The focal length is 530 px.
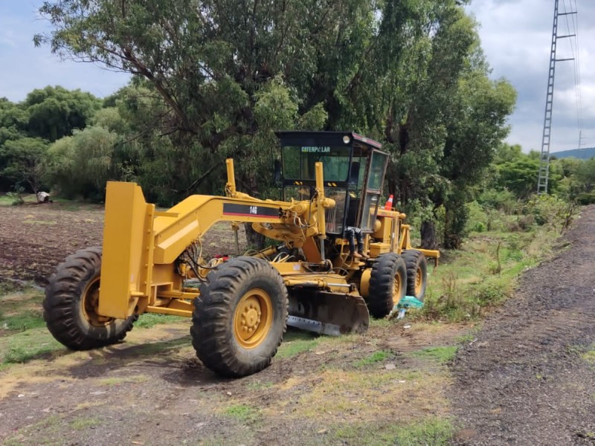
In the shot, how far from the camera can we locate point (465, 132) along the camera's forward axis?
699 inches

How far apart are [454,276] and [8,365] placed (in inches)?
387

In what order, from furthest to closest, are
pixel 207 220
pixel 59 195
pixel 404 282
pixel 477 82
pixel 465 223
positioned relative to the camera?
1. pixel 59 195
2. pixel 465 223
3. pixel 477 82
4. pixel 404 282
5. pixel 207 220

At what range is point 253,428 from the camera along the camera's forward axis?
13.1ft

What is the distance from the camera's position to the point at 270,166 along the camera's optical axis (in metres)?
10.7

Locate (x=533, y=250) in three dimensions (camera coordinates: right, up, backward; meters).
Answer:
(7.92, -0.94, -17.83)

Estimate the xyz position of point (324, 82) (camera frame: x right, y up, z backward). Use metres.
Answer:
(0.62, 3.18, -12.04)

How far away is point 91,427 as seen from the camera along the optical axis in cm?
402

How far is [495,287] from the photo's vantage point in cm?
930

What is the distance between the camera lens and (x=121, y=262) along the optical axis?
5254 mm

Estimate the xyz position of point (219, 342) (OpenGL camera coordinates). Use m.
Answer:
(-0.75, -1.14, -5.09)

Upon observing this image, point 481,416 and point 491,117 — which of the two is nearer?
point 481,416

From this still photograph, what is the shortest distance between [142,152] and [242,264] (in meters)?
7.60

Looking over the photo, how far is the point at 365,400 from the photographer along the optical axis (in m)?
4.46

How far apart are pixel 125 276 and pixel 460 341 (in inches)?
150

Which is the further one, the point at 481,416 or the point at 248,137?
the point at 248,137

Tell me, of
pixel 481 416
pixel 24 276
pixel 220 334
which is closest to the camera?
pixel 481 416

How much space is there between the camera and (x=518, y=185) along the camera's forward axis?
1876 inches

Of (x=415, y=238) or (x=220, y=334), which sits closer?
(x=220, y=334)

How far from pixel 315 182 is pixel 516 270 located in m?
7.60

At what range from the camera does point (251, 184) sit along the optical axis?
11406 millimetres

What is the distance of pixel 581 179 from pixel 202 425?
2315 inches

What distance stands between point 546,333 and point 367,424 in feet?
10.8
